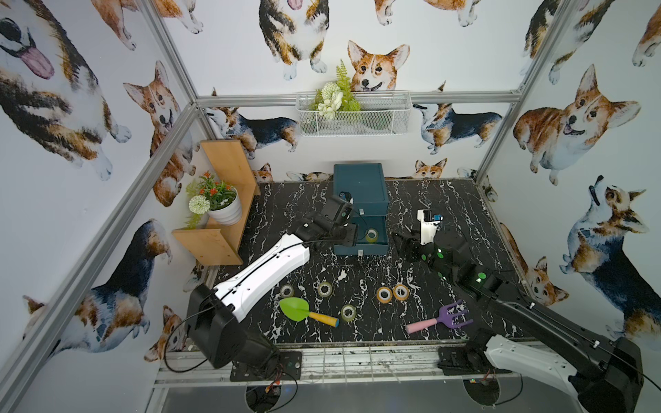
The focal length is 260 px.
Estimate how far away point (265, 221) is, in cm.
109.8
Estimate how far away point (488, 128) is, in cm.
107.4
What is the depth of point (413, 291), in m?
0.898
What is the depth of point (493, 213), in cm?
118.1
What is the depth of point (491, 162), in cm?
117.2
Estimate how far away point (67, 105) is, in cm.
51.4
